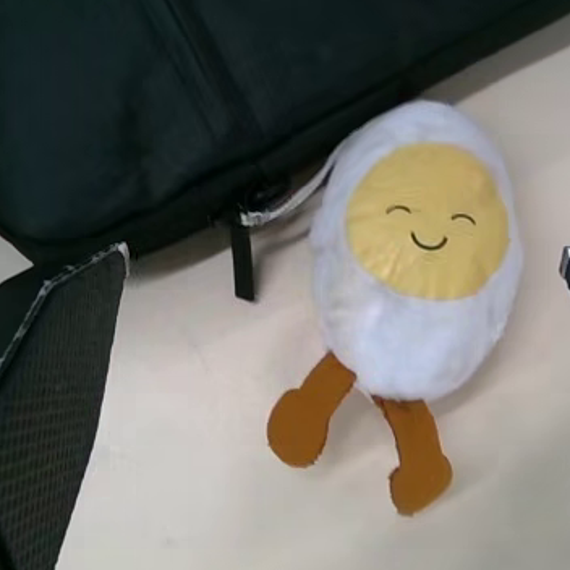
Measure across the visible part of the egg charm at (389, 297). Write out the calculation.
Physical size ~ 5.6 cm
Edges: (314, 272), (500, 334)
Apparent size = sqrt((500 - 314)**2 + (334 - 272)**2) = 196 px
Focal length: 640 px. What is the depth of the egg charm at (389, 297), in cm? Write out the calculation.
Distance = focal length * physical size / apparent size = 640 * 5.6 / 196 = 18.3 cm
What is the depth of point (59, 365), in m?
0.075
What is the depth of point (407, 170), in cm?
18.6
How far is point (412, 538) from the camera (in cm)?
18.6
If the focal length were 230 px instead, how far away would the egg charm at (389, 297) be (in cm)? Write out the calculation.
Distance = focal length * physical size / apparent size = 230 * 5.6 / 196 = 6.6 cm
